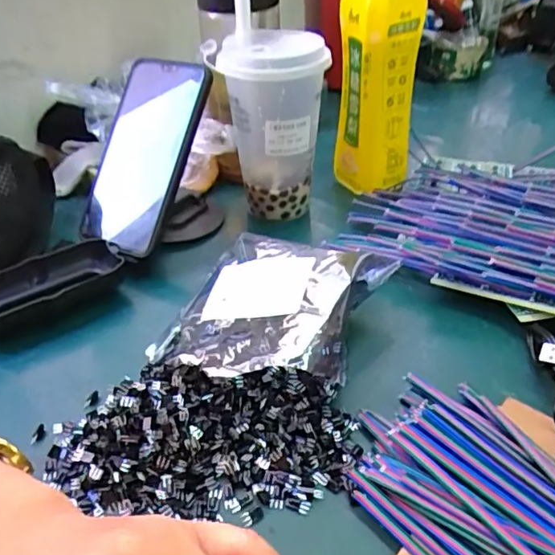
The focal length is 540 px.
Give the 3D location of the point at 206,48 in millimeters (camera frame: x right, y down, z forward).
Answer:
(-60, -194, 465)

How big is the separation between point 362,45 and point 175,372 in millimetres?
298

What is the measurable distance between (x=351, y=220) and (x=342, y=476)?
255 millimetres

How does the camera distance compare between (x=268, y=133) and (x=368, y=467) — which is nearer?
(x=368, y=467)

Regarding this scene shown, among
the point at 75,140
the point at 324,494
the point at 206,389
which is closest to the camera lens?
the point at 324,494

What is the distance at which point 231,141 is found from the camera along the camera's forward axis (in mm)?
458

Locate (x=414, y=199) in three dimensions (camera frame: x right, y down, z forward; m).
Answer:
(0.120, -0.068, 0.478)

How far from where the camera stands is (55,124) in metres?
0.541

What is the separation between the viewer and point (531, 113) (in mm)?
760

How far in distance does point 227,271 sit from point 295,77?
0.150 m

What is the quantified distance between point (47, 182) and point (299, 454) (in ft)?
1.146

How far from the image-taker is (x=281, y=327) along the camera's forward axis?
0.317 metres

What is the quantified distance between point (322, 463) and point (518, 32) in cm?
87.6

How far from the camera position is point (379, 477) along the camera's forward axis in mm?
272

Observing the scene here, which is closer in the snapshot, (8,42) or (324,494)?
(324,494)

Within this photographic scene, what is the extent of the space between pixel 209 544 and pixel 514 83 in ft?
2.754

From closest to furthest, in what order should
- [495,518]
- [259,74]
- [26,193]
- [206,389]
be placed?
1. [495,518]
2. [206,389]
3. [259,74]
4. [26,193]

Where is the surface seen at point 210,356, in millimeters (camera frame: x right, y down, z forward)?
(-39, 46, 320)

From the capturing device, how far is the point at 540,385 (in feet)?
1.080

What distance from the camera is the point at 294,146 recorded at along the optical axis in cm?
44.8

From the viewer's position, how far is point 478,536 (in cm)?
24.3

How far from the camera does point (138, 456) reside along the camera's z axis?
11.28 inches

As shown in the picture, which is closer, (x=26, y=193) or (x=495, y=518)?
(x=495, y=518)
